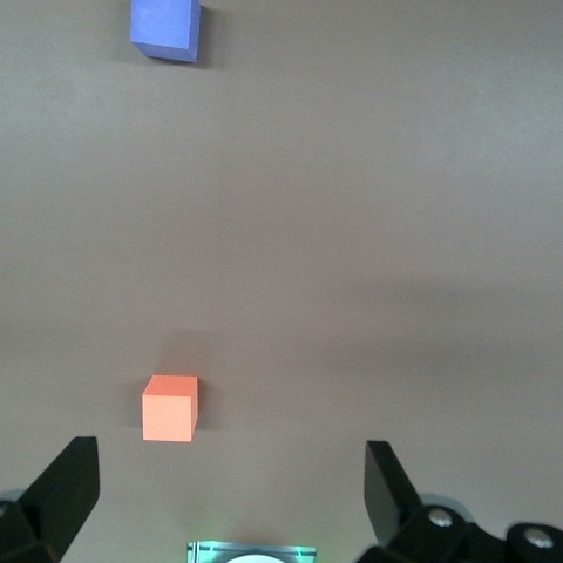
Operator: Could the gripper sweep through the whole right half of the photo and hit the orange block at 170,407?
Robot: no
Operator: If the robot was trying to centre the orange block at 170,407, did its aim overshoot to the left?
Robot: no
